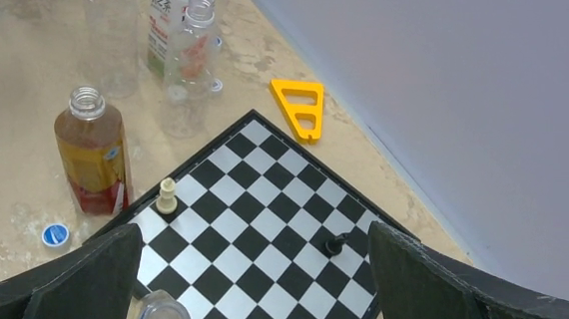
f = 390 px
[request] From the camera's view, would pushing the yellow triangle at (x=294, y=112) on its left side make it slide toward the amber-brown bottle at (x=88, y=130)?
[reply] no
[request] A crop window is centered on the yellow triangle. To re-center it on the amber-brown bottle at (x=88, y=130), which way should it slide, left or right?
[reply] left
